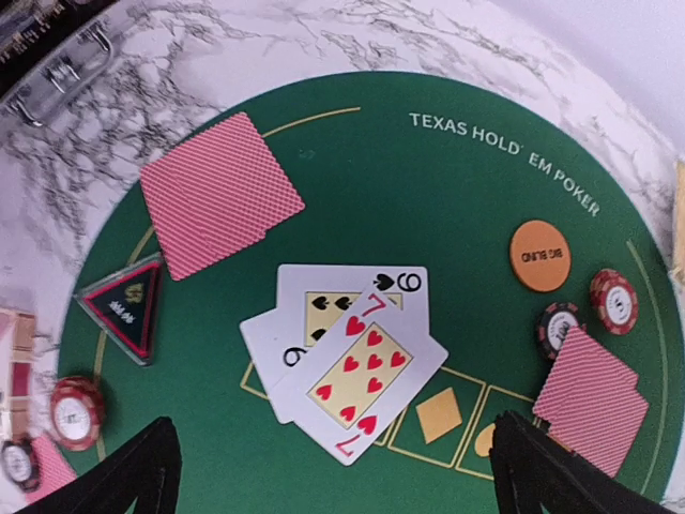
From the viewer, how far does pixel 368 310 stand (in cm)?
21.2

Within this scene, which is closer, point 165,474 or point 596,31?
point 165,474

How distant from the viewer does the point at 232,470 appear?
0.184 metres

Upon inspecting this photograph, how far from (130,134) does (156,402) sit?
0.192 m

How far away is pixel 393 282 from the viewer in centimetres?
21.7

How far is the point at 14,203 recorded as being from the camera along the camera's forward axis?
22.4 centimetres

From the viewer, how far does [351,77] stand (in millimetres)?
257

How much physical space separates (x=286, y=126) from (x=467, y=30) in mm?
201

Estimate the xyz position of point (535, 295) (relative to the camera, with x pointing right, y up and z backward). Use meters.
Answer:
(0.133, -0.027, -0.217)

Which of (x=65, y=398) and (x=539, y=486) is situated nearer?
(x=539, y=486)

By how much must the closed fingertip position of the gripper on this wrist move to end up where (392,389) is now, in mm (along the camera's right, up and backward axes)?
(32, -25, -106)

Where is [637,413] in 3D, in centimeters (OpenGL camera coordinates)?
(22.9, -12.0, -19.5)

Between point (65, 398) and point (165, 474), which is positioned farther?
point (65, 398)

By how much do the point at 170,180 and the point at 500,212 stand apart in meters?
0.223

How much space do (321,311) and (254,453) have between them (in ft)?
0.305

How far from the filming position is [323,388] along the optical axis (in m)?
0.199

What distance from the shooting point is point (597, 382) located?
7.79 inches

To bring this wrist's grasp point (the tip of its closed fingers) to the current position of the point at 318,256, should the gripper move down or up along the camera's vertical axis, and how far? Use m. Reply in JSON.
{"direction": "up", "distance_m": 0.050}

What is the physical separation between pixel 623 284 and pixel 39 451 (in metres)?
0.427

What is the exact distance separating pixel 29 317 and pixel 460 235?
30.1 centimetres

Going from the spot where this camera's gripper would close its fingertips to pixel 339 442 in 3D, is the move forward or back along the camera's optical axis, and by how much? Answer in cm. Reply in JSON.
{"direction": "forward", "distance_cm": 9.7}

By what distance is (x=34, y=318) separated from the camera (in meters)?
0.200

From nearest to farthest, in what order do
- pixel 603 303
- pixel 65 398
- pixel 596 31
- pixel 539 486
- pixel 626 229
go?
1. pixel 539 486
2. pixel 65 398
3. pixel 603 303
4. pixel 626 229
5. pixel 596 31

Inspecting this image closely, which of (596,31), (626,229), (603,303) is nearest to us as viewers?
(603,303)

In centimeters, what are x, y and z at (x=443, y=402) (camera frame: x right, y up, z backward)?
(6.5, -8.7, -19.9)

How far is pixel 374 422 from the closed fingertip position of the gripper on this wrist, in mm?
112

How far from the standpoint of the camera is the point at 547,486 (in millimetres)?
63
